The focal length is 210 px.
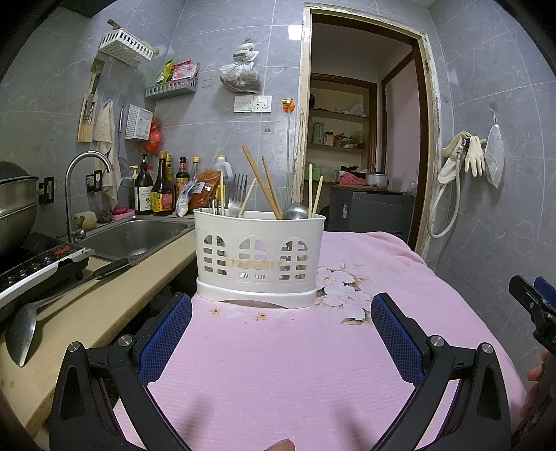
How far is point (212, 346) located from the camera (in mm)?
205

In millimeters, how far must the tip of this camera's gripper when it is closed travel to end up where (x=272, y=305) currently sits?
171

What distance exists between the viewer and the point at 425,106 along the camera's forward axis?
0.815m

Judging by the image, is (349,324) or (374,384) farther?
(349,324)

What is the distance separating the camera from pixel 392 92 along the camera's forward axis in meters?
1.468

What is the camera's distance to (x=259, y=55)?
2.472 feet

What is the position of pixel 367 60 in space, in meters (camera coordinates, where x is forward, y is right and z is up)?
(1.608, 0.967, 1.904)

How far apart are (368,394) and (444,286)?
12.97 inches

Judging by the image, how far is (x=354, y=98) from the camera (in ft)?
6.284

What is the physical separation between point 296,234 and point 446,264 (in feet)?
3.465

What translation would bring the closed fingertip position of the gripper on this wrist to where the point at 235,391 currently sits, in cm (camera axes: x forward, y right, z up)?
(2.0, -3.9, -10.7)

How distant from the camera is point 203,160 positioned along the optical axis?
91.0cm

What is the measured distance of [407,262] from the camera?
45.7cm

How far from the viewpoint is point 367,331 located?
0.239m

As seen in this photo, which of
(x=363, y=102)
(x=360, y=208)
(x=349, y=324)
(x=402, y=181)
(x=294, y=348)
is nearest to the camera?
(x=294, y=348)

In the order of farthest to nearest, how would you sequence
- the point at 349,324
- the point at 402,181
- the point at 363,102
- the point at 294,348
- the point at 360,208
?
the point at 363,102 > the point at 402,181 > the point at 360,208 > the point at 349,324 > the point at 294,348

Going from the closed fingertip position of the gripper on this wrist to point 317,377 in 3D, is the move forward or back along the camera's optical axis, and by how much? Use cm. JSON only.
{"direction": "forward", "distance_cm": 4.2}

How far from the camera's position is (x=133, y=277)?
0.313 m

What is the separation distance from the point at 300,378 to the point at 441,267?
1.128 m

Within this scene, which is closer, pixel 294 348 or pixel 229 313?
pixel 294 348

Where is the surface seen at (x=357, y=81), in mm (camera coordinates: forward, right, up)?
(1754, 846, 1651)

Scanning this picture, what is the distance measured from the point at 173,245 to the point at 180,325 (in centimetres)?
44.6

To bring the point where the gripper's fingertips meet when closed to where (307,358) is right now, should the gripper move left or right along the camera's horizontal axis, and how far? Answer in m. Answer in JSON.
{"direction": "right", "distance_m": 0.031}

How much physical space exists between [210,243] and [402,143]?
1.790 m

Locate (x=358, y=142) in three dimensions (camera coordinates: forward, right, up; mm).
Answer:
(2043, 861, 987)

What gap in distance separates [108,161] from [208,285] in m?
0.492

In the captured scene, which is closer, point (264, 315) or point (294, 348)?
point (294, 348)
